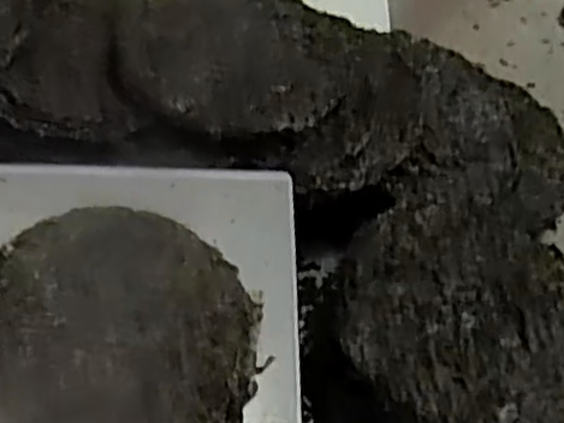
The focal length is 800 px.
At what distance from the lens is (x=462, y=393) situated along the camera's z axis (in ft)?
1.997

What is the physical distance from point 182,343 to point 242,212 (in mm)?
120

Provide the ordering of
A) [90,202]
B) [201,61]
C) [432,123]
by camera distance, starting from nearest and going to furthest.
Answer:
[90,202]
[201,61]
[432,123]

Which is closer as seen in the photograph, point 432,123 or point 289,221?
point 289,221

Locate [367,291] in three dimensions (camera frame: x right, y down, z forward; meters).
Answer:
(0.065, 0.062, 0.632)

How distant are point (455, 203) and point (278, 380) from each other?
234mm

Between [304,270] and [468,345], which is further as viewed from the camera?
[304,270]

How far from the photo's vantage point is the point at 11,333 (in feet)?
1.736

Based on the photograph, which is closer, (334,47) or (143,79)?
(143,79)

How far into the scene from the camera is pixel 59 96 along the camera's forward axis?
2.039 ft

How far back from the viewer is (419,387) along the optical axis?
60.4cm

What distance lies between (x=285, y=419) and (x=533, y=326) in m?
0.231

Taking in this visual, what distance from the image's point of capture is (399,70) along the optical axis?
2.499 ft

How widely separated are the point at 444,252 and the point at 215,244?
196 mm

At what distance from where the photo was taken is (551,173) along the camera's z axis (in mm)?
833

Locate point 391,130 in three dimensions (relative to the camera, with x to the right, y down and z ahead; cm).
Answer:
(9.5, -7.2, 72.0)

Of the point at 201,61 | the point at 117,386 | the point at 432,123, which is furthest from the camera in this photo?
the point at 432,123

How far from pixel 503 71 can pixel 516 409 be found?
464 mm

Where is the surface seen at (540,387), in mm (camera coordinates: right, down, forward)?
(196, 134, 638)

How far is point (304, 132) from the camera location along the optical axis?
0.671 meters

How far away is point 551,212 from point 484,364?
241 mm

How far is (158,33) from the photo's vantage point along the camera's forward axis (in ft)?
2.248

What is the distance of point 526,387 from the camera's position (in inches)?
24.96
